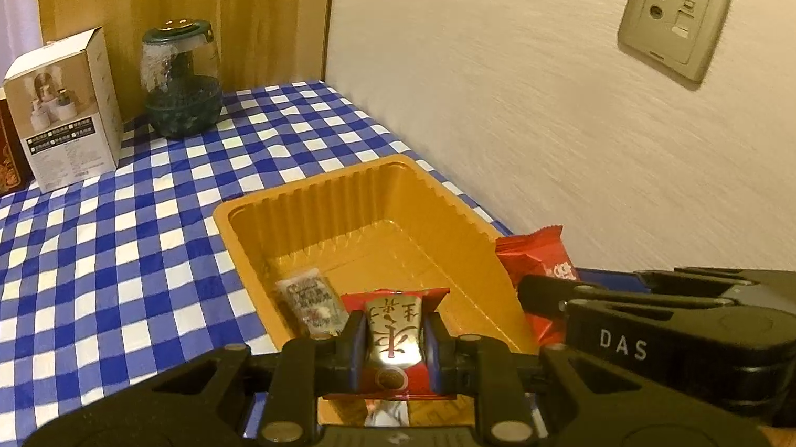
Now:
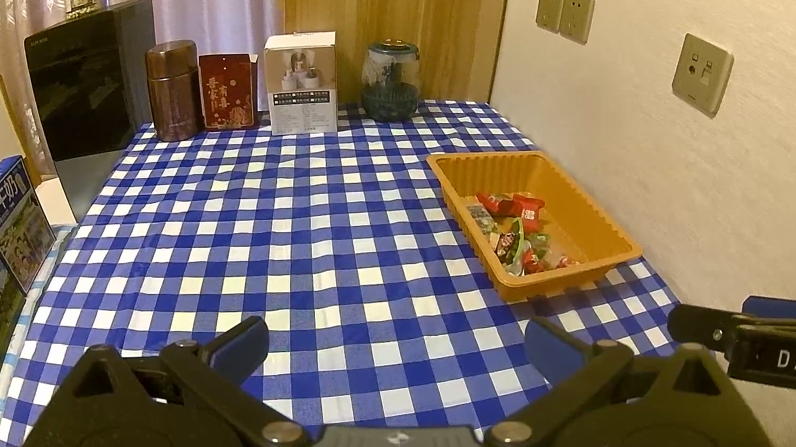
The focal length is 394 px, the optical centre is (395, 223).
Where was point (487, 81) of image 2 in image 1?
[319, 50]
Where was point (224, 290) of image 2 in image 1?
out of view
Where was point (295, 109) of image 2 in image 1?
[57, 152]
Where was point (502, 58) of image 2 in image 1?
[336, 18]
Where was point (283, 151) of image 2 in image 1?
[50, 221]
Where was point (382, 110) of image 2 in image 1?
[171, 124]
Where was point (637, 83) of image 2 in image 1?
[550, 33]
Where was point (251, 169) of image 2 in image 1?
[12, 262]
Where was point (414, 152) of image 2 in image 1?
[216, 183]
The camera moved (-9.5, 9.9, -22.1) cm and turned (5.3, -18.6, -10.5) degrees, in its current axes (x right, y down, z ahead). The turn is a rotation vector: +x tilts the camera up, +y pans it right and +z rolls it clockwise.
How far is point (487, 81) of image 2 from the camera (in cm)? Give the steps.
Match in image 1: (319, 50)
Lens distortion: too large to triangulate
Estimated depth ≈ 94.2 cm
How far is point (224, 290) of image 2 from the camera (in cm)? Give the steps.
Match in image 1: out of view, so can't triangulate
Estimated depth ≈ 42.9 cm
